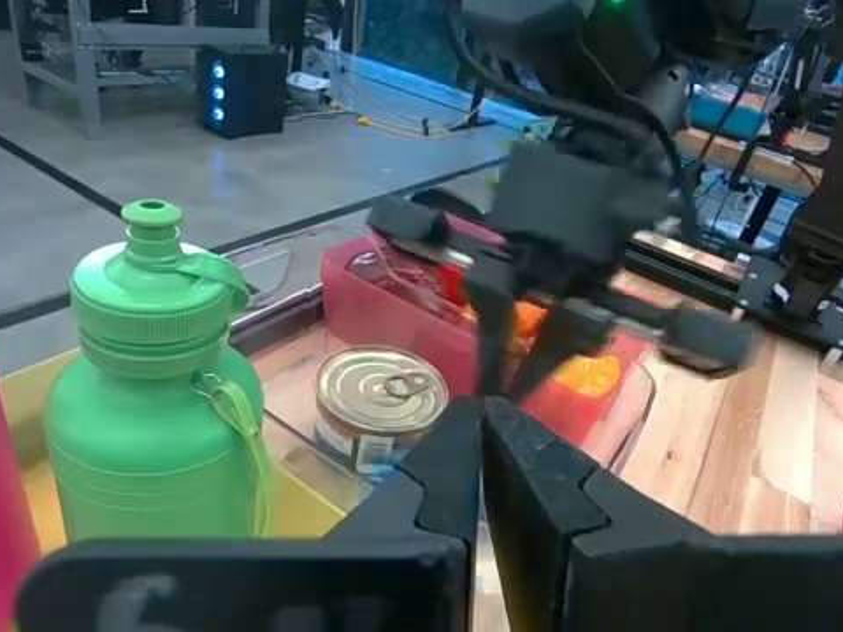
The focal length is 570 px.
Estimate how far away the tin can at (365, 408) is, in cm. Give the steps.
Real size ≈ 8.6 cm
Edges: (332, 452), (408, 353)
Size in the image = √((408 - 332)² + (452 - 353)²) = 125 px
Distance from the camera = focal length · real size / size in the image = 570 · 8.6 / 125 = 39.2 cm
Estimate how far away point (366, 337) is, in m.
0.457
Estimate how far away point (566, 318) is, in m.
0.255
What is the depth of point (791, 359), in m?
0.618
